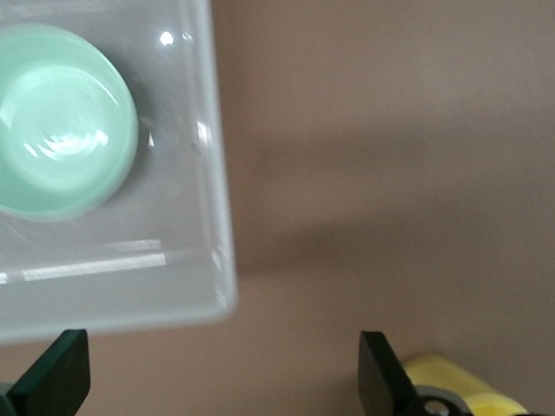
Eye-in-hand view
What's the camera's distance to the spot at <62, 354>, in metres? About 0.130 m from the camera.
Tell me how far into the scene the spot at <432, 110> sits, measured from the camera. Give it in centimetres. It's about 35.7 cm away.
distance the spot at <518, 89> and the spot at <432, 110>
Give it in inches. Around 2.8 in, point to point.
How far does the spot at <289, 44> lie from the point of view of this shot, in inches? It's about 13.3 in away.
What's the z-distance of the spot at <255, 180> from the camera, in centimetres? The depth is 34.7 cm.
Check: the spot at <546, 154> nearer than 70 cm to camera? yes
